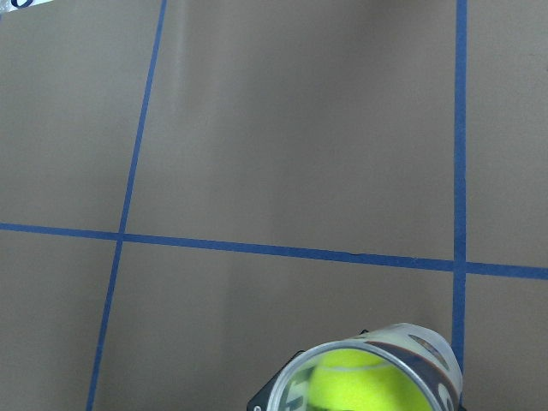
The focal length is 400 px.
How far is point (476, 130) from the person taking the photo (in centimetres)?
37.5

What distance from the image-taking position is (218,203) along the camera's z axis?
46.9 cm

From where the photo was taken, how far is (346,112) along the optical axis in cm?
43.1

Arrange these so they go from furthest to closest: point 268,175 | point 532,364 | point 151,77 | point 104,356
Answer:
point 151,77 > point 104,356 > point 268,175 > point 532,364

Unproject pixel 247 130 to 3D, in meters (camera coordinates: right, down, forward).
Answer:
(-0.033, -0.088, 0.475)

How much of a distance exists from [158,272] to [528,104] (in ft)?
1.413

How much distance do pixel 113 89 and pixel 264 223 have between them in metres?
0.327

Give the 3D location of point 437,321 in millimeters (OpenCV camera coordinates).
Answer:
(147, 105, 353)

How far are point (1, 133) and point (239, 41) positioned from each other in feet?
1.492

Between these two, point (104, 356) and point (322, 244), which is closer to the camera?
point (322, 244)

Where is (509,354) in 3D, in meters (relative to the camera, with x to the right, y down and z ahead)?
(0.197, 0.125, 0.328)

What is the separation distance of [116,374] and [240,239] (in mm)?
226

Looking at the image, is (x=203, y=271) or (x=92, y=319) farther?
(x=92, y=319)

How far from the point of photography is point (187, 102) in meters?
0.521

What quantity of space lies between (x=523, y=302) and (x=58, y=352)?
21.17 inches

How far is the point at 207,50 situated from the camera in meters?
0.526

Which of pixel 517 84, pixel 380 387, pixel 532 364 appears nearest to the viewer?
pixel 380 387

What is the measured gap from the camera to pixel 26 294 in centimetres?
56.1

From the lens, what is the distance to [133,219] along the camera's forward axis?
0.515 meters

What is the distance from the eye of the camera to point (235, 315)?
430 millimetres

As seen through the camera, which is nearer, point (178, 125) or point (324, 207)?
point (324, 207)

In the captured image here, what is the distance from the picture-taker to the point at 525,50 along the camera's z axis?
37.3 centimetres

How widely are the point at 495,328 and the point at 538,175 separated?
14.0 centimetres
